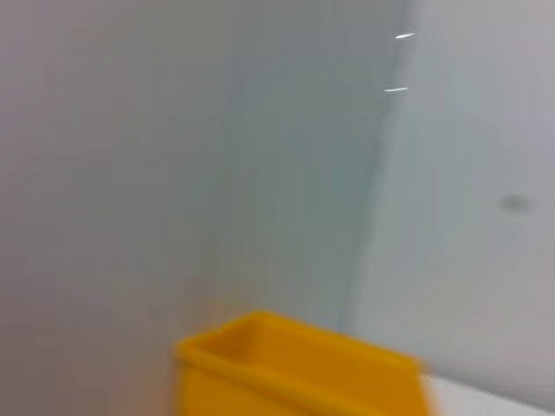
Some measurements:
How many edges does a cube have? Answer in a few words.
Twelve edges.

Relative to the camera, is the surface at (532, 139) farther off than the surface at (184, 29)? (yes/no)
yes

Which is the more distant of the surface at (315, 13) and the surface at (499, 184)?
the surface at (499, 184)

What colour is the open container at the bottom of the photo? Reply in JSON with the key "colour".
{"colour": "yellow"}

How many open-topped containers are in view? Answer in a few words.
Just one.

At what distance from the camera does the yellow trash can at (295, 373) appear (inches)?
21.9 inches

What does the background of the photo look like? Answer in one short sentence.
The background is plain, pale grey and blurry.

